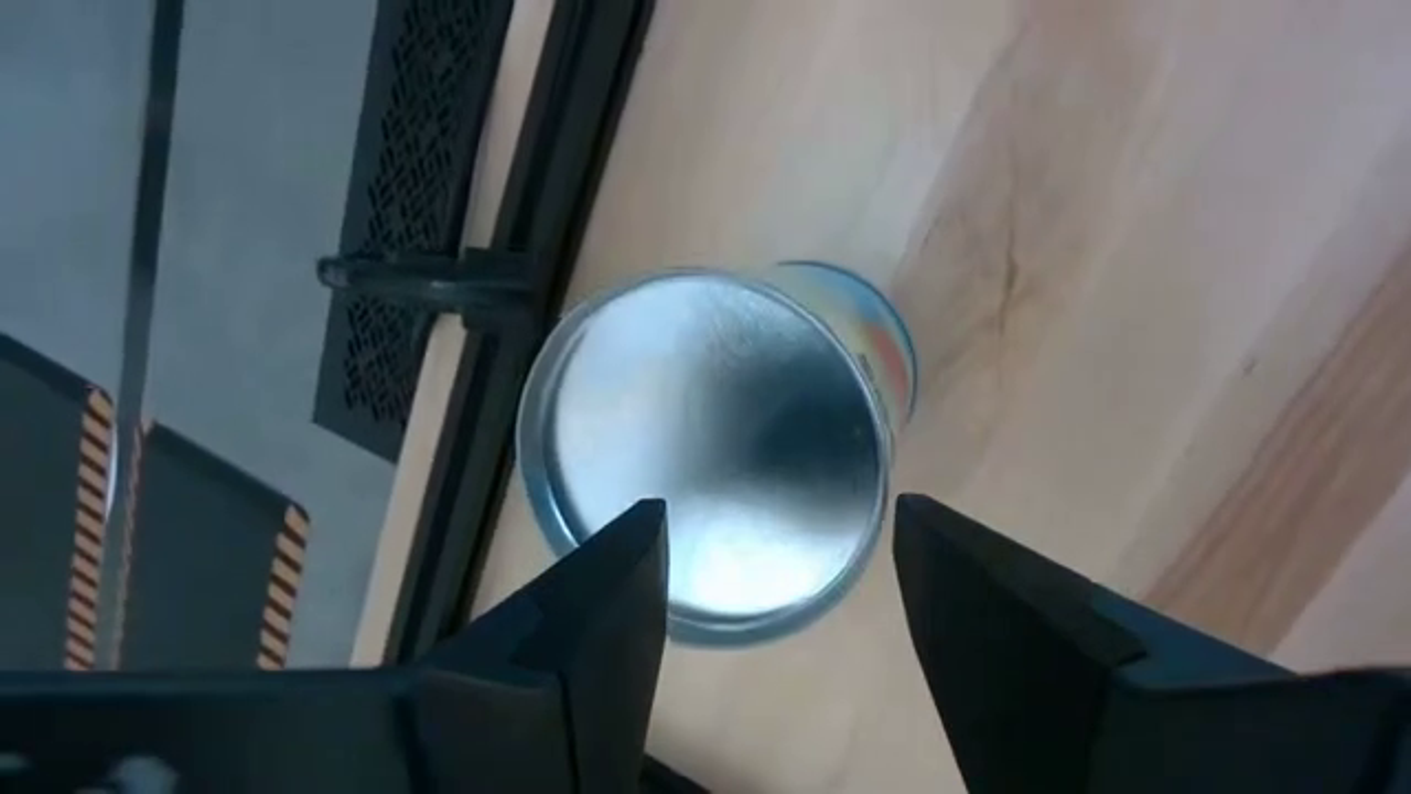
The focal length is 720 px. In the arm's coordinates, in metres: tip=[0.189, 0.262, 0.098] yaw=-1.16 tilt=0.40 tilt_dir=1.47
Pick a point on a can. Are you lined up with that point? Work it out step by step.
Can: pixel (717, 398)
Spot straight below the gripper: (803, 500)
Gap right in the picture ≈ -0.016 m
Gap up in the picture ≈ 0.017 m
Picture right, in the arm's axes = (cos(yaw), sin(yaw)) = (cos(-1.16), sin(-1.16)) = (0.399, -0.917)
Picture up, in the arm's axes = (-sin(yaw), cos(yaw)) = (0.917, 0.399)
Move = gap right × picture right + gap up × picture up = -0.016 × (0.399, -0.917) + 0.017 × (0.917, 0.399) = (0.009, 0.021) m
New position = tip + move = (0.189, 0.262) + (0.009, 0.021) = (0.198, 0.283) m
Distance to move = √(0.009² + 0.021²) = 0.023 m
Lined up (within 0.02 m)? 0.023 ≥ 0.02, so no
